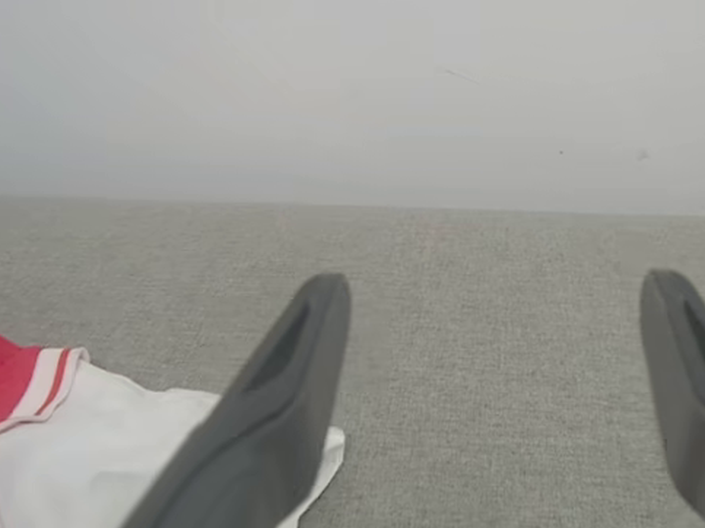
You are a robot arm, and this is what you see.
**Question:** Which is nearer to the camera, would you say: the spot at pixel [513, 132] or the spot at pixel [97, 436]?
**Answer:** spot at pixel [97, 436]

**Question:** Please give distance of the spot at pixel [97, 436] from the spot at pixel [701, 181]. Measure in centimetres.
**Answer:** 48.6

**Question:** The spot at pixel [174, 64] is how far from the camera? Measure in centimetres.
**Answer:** 56.3

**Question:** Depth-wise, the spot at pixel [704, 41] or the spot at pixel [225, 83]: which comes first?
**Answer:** spot at pixel [704, 41]

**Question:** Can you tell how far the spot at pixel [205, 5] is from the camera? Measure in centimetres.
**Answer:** 52.9

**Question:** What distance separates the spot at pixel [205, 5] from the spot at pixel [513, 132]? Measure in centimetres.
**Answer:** 24.8

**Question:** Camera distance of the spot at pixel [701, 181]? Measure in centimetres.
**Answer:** 56.2

